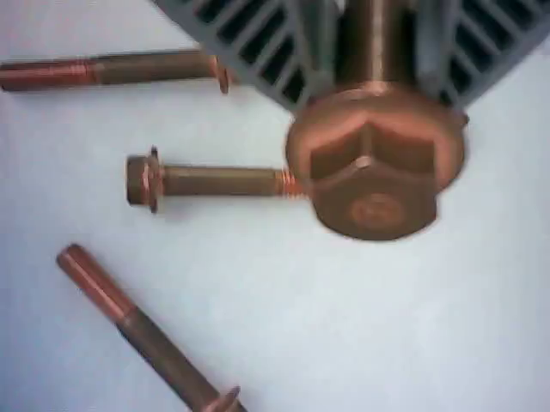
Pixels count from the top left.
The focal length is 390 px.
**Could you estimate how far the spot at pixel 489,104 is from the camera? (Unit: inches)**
9.8 inches.

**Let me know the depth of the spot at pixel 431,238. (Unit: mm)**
264 millimeters.

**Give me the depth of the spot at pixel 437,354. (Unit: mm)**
270 millimeters.

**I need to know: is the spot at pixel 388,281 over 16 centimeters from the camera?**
Yes.

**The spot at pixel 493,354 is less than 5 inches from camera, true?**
No.

